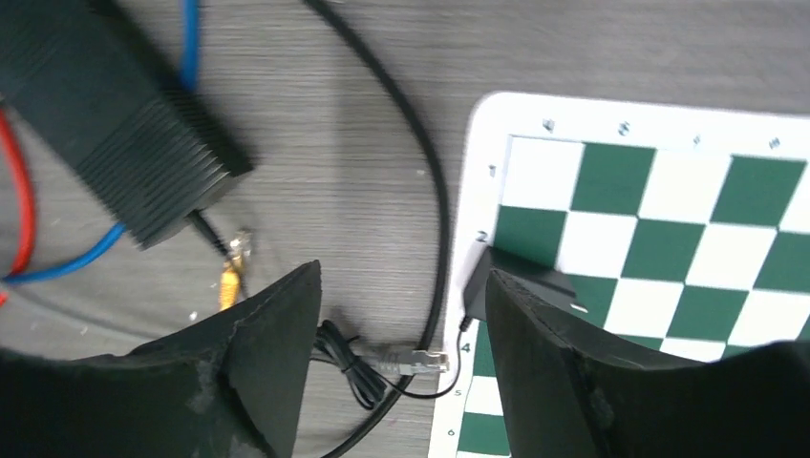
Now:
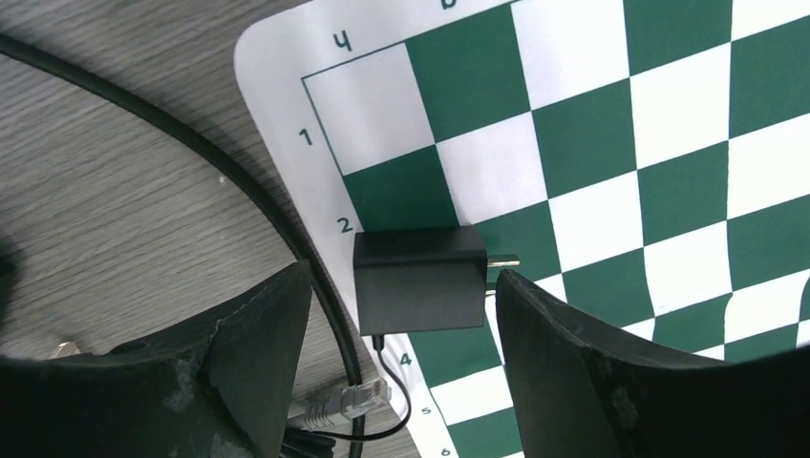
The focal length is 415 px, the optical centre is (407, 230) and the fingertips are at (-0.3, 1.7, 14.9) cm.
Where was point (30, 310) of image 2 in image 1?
[235, 199]
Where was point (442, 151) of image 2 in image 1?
[570, 217]
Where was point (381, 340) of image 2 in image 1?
[468, 323]
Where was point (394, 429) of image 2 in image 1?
[427, 396]
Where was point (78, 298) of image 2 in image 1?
[273, 205]
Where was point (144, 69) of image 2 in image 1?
[417, 86]
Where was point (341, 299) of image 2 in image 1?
[448, 286]
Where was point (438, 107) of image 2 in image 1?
[583, 190]
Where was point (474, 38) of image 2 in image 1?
[625, 160]
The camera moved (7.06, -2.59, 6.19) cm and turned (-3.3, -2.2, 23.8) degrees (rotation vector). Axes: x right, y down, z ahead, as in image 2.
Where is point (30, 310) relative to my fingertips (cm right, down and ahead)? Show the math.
Same point in image 1: (235, 199)
Lens distortion: small
Corrected for the turn = (235, 199) rotated by (3.3, 2.2, -23.8) degrees = (250, 244)
Disparity in x = 250 − 30 = 220 px
Pixels from centre = 250 − 407 = -157 px
Depth = (focal length × move right − pixels from centre × move ahead) / disparity = (415 × 7.06 − (-157) × 6.19) / 220 = (2929.9 − (-971.83)) / 220 = 3901.73 / 220 = 17.7 cm
Right of the camera ≈ -16.3 cm
Down from the camera ≈ 3.5 cm
From the fingertips = (right, down, depth) − fingertips = (-16.3, 3.5, 17.7) − (-0.3, 1.7, 14.9) = (-16.0, 1.8, 2.8) cm
Between the fingers? no
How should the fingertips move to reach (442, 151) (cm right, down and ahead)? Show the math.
Same point in image 1: (570, 217)
Lens distortion: small
Corrected for the turn = (570, 217) rotated by (3.3, 2.2, -23.8) degrees = (565, 124)
Disparity in x = 565 − 442 = 123 px
Pixels from centre = 565 − 407 = 158 px
Depth = (focal length × move right − pixels from centre × move ahead) / disparity = (415 × 7.06 − 158 × 6.19) / 123 = (2929.9 − 978.02) / 123 = 1951.88 / 123 = 15.9 cm
Right of the camera = (x − centre x) × depth / focal length = (442 − 407) × 15.9 / 415 = 1.3 cm
Down from the camera = (y − centre y) × depth / focal length = (151 − 230) × 15.9 / 415 = -3.0 cm
From the fingertips = (right, down, depth) − fingertips = (1.3, -3.0, 15.9) − (-0.3, 1.7, 14.9) = (1.6, -4.7, 1.0) cm
Between the fingers? no
